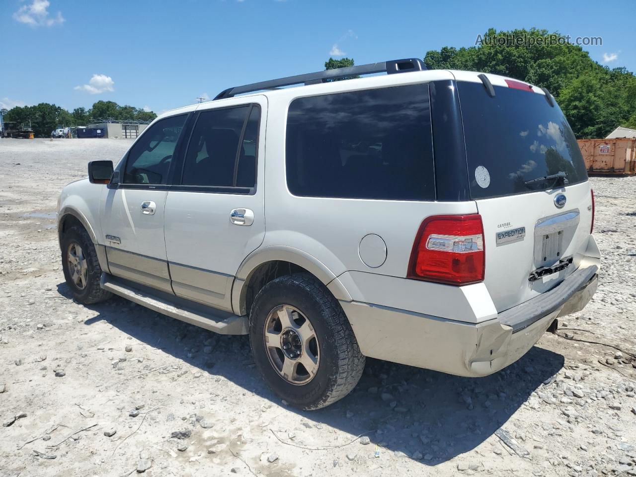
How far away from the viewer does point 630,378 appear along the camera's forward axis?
3525mm

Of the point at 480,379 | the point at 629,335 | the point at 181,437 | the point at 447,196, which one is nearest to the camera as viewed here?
the point at 447,196

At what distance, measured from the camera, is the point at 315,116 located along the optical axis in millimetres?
3070

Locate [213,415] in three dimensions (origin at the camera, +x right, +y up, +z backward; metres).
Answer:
(-0.70, -1.18, -3.21)

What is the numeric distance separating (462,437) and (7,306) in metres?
4.98

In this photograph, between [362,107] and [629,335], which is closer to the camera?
[362,107]

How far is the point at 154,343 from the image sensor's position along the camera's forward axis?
14.4 ft

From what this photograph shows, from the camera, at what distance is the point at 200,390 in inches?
139

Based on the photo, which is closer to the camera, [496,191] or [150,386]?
[496,191]

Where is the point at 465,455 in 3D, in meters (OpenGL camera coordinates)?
(0.85, -1.25, -2.76)

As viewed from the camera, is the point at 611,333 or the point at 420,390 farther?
the point at 611,333

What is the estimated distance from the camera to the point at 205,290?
3.69m

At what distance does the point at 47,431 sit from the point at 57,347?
1.41 m

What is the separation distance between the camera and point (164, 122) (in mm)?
4246

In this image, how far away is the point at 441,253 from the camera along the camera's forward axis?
243 cm

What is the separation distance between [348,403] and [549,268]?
63.0 inches

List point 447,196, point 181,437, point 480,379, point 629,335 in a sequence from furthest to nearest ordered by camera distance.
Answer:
point 629,335 > point 480,379 > point 181,437 > point 447,196

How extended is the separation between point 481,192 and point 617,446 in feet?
5.67

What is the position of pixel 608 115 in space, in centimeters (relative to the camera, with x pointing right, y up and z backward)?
(2564, 1090, -4234)

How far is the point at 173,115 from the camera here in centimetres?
416

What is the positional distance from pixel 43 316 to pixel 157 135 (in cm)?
236

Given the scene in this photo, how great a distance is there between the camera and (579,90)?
4300 cm

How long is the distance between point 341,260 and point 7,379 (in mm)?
2896
